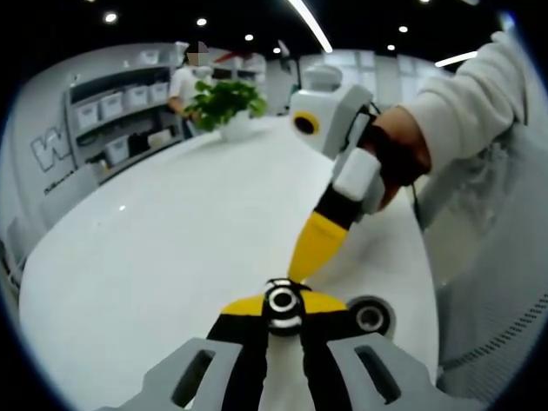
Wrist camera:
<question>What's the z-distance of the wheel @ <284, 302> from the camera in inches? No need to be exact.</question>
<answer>5</answer>
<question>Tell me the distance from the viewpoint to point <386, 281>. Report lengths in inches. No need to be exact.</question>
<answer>5</answer>
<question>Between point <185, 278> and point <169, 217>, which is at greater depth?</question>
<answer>point <169, 217></answer>
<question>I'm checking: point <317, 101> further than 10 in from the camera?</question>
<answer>No</answer>
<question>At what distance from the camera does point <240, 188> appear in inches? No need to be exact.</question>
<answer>13</answer>
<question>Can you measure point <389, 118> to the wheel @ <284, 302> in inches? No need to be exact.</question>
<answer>7</answer>
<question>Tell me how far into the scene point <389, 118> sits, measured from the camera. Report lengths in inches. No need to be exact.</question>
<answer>5</answer>
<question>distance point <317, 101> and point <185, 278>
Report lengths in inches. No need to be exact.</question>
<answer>8</answer>
